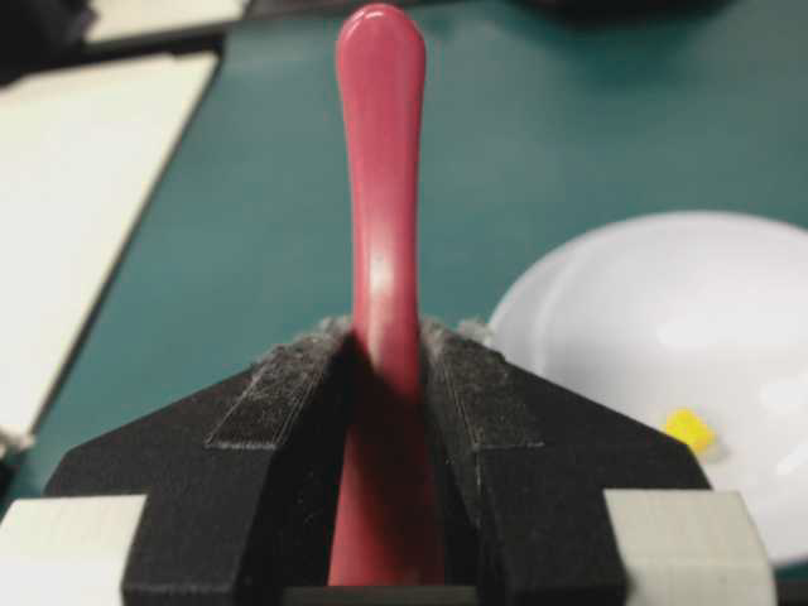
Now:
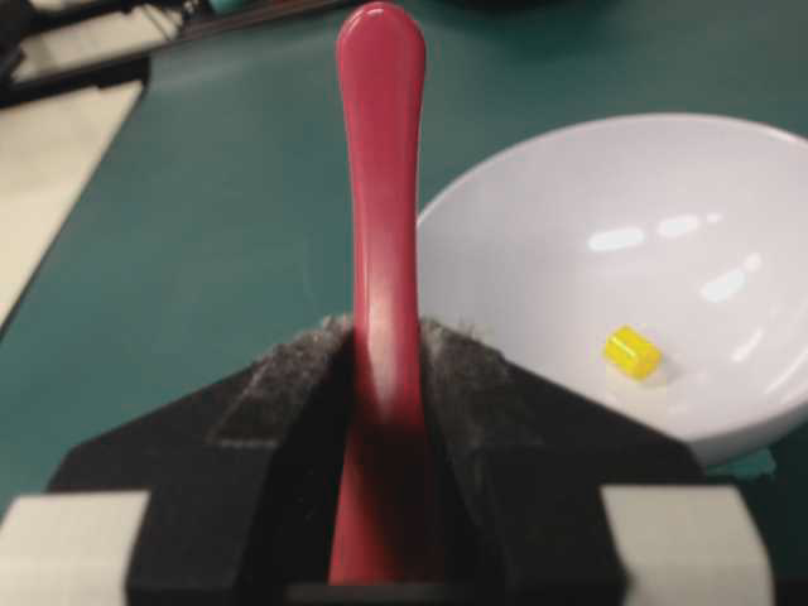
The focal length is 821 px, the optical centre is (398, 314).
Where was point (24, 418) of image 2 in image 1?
[117, 421]
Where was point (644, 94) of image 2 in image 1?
[718, 143]
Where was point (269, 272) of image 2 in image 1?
[345, 295]
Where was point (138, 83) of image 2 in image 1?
[212, 55]
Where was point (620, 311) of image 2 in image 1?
[679, 394]
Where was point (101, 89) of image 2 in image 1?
[175, 56]
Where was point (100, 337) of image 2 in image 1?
[184, 344]
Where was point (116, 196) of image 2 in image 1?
[194, 188]
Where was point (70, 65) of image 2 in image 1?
[142, 26]
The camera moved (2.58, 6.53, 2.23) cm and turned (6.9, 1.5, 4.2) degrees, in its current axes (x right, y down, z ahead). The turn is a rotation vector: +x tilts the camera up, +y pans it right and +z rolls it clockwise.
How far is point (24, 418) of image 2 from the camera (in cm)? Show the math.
Same point in image 1: (117, 421)
Lens distortion: small
With the camera's turn undone = (117, 421) rotated by (-6.9, -1.5, -4.2) degrees = (98, 547)
Disparity in y = 547 - 418 = 129 px
Pixels from centre = 547 - 314 = 233 px
Depth = (focal length × move down - pixels from centre × move ahead) / disparity = (821 × 6.53 - 233 × 2.23) / 129 = (5361.13 - 519.59) / 129 = 4841.54 / 129 = 37.5 cm
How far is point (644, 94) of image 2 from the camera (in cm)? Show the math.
Same point in image 1: (718, 143)
Lens distortion: small
With the camera's turn undone = (718, 143) rotated by (-6.9, -1.5, -4.2) degrees = (678, 224)
Disparity in y = 224 - 94 = 130 px
Pixels from centre = 224 - 314 = -90 px
Depth = (focal length × move down - pixels from centre × move ahead) / disparity = (821 × 6.53 - (-90) × 2.23) / 130 = (5361.13 - (-200.7)) / 130 = 5561.83 / 130 = 42.8 cm
